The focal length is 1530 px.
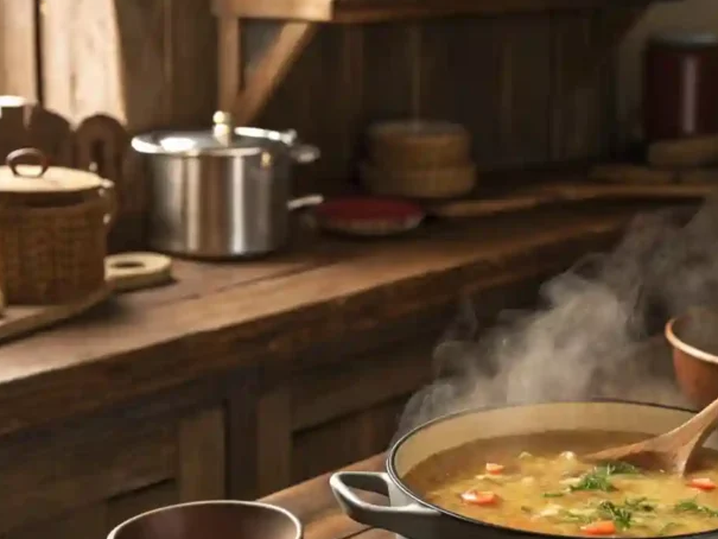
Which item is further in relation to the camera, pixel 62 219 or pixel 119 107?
pixel 119 107

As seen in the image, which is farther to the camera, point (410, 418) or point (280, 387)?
point (280, 387)

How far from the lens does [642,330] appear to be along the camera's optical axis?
304cm

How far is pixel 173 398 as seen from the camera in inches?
87.6

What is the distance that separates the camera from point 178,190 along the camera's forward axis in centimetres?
262

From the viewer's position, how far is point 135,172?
8.93 ft

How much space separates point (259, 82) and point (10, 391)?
3.54ft

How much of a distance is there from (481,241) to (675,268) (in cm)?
61

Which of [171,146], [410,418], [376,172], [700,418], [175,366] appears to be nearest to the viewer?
[700,418]

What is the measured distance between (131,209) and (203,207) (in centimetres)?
18

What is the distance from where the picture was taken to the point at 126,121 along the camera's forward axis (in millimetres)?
2795

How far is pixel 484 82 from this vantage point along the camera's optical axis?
3496mm

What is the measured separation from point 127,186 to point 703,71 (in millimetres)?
1518

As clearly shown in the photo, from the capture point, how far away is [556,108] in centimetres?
369

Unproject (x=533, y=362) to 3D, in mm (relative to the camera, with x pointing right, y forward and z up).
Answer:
(189, 1654, -101)

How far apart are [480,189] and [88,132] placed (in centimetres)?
95

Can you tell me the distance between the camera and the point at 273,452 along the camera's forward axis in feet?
7.99

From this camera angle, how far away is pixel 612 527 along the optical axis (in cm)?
114

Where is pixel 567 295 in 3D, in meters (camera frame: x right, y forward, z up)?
(0.25, 1.79, -0.03)

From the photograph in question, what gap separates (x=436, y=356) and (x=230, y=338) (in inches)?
22.1

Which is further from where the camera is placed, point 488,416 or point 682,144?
point 682,144

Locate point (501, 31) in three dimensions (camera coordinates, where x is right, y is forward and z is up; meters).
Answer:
(0.33, 3.50, 0.54)

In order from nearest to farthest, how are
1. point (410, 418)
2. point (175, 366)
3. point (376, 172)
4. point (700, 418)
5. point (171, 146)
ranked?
point (700, 418) < point (410, 418) < point (175, 366) < point (171, 146) < point (376, 172)
